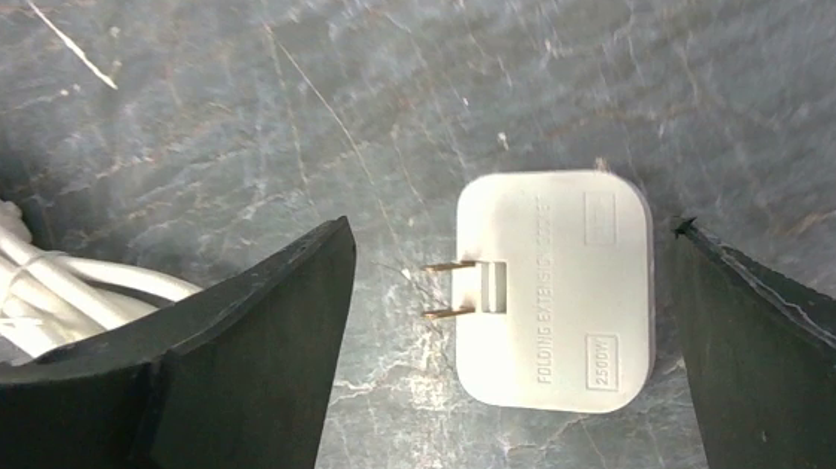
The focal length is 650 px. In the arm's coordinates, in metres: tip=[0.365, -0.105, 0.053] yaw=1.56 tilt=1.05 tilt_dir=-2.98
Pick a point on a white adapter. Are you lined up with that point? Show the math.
White adapter: at (552, 310)
Where the gripper would land if lowered vertically: (540, 234)
Gap right in the picture ≈ 0.003 m
Gap up in the picture ≈ -0.020 m
Picture right, in the arm's axes = (cos(yaw), sin(yaw)) = (cos(1.56), sin(1.56)) = (0.011, 1.000)
Picture up, in the arm's axes = (-sin(yaw), cos(yaw)) = (-1.000, 0.011)
Move = gap right × picture right + gap up × picture up = 0.003 × (0.011, 1.000) + (-0.020) × (-1.000, 0.011) = (0.020, 0.003) m
Goal = tip + move = (0.365, -0.105) + (0.020, 0.003) = (0.385, -0.102) m
Length of the move = √(0.020² + 0.003²) = 0.02022 m
Lined up (within 0.02 m)? 0.02022 ≥ 0.02, so no
